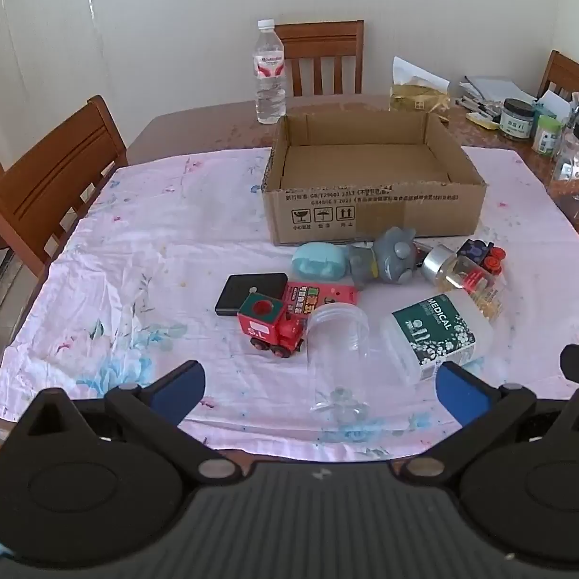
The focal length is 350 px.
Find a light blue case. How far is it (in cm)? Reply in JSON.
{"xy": [318, 261], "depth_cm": 36.4}
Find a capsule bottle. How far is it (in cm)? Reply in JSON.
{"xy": [466, 277], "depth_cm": 31.7}
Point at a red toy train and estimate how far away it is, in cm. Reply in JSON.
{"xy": [273, 325], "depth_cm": 28.2}
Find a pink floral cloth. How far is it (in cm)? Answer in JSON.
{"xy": [159, 227], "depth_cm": 44.4}
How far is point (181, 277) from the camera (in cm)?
38.2
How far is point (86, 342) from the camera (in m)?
0.322
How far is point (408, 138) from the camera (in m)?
0.557
